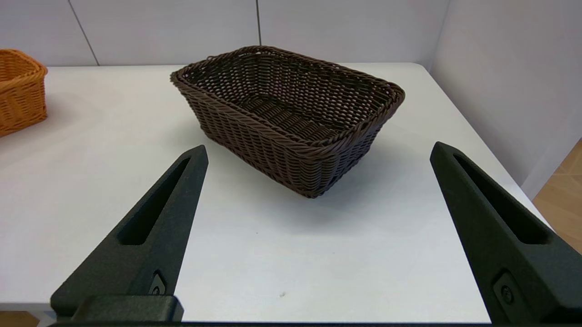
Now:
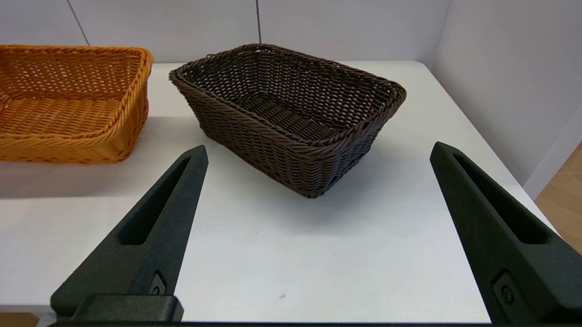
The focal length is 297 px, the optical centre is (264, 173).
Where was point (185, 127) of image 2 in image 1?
[186, 128]
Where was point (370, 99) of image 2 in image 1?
[369, 100]
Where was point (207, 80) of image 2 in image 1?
[208, 81]
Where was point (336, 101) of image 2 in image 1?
[336, 102]
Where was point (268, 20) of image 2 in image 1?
[268, 22]
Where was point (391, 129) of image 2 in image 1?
[390, 130]
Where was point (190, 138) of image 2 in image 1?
[191, 139]
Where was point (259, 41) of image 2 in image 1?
[259, 42]
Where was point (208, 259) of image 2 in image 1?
[209, 258]
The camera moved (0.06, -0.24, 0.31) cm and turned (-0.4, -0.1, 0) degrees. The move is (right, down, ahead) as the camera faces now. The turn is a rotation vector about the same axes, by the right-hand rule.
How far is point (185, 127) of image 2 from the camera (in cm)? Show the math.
Same point in image 1: (186, 128)
Lens distortion: small
With the camera's turn undone = (186, 128) rotated by (0.4, 0.1, 0) degrees = (186, 126)
Shift in x = 186 - 185 = 1 px, too small to triangulate
Depth ≈ 52.2 cm
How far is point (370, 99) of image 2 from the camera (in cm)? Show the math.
Same point in image 1: (369, 100)
Lens distortion: small
With the camera's turn undone = (369, 100) rotated by (0.4, 0.1, 0) degrees = (370, 98)
Shift in y = 98 - 99 = -1 px, too small to triangulate
Depth ≈ 41.7 cm
